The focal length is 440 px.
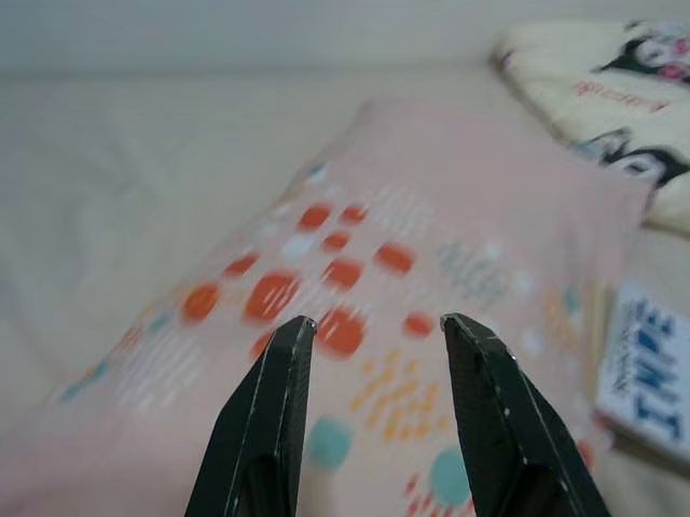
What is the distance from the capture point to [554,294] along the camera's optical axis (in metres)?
0.372

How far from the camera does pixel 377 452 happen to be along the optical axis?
0.245 meters

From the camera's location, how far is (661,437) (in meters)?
0.353

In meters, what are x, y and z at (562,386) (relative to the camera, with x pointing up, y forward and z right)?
(-0.090, 0.319, 0.157)

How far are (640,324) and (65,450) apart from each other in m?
0.474

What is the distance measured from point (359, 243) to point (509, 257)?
12.7 cm

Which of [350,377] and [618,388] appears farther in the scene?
[618,388]

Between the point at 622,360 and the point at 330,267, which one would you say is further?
the point at 622,360

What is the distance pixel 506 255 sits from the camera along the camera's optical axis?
36.6 centimetres

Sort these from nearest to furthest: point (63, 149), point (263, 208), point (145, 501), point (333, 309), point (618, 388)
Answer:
point (145, 501) < point (333, 309) < point (618, 388) < point (263, 208) < point (63, 149)

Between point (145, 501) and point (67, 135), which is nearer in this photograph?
point (145, 501)

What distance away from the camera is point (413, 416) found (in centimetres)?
25.9

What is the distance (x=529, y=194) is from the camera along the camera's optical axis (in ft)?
1.414

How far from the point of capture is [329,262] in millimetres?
329

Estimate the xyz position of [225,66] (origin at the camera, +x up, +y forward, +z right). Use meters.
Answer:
(0.385, 0.863, -0.235)

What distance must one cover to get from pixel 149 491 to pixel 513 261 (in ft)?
0.997

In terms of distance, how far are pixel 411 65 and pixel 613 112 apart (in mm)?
389

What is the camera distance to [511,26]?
87.7cm

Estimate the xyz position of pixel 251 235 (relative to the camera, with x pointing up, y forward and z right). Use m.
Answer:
(0.022, 0.373, -0.080)

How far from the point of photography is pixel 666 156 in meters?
0.594

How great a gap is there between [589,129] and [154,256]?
0.655 meters

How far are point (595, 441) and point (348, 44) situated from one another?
0.791 meters

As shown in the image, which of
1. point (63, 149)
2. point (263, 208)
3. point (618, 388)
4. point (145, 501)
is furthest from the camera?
point (63, 149)
